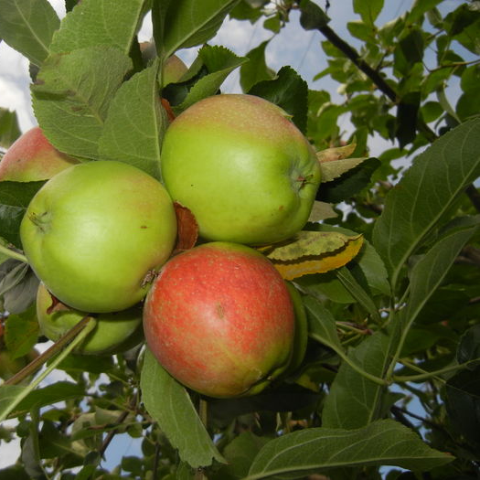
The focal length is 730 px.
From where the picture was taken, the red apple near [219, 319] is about 31 cm away.
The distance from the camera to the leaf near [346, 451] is 35 cm.
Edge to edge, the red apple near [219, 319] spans 7 cm.
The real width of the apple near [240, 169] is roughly 7 cm.
